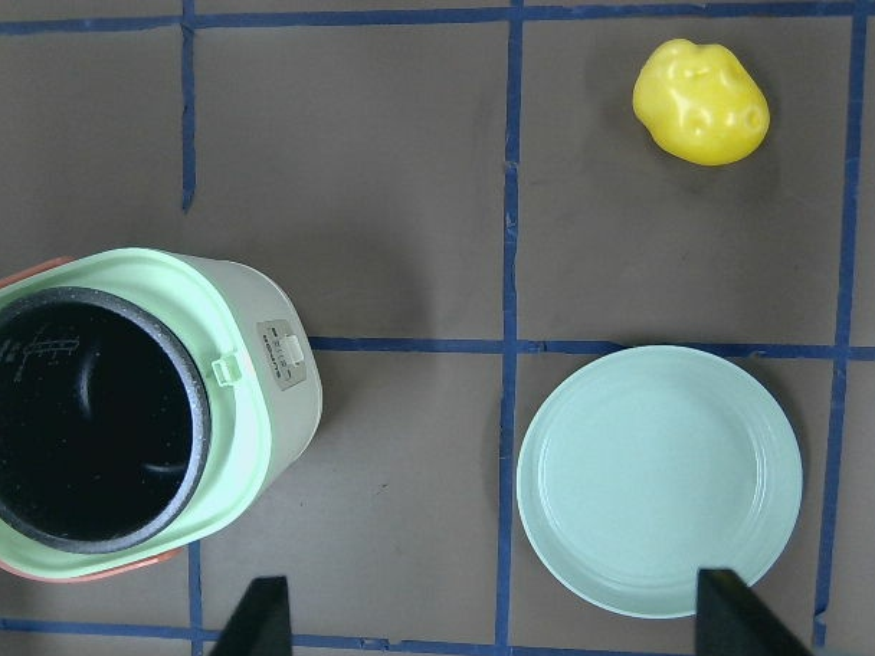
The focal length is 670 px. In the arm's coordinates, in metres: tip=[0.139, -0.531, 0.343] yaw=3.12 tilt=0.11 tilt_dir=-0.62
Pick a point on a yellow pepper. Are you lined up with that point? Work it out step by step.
Yellow pepper: pixel (703, 108)
Spot straight below the gripper: (497, 406)
Offset right in the image ~ 0.136 m
Offset up in the image ~ 0.203 m
Image right, in the arm's axes = (cos(yaw), sin(yaw)) = (cos(3.12), sin(3.12)) = (-1.000, 0.022)
Image up, in the arm's axes = (-sin(yaw), cos(yaw)) = (-0.022, -1.000)
Move = offset right * image right + offset up * image up = 0.136 * (-1.000, 0.022) + 0.203 * (-0.022, -1.000) = (-0.140, -0.200) m
Target = tip + move = (0.139, -0.531) + (-0.140, -0.200) = (-0.001, -0.731) m
Length of the move = sqrt((-0.140)**2 + (-0.200)**2) = 0.244 m
Lined up (within 0.02 m)? 0.244 >= 0.02, so no
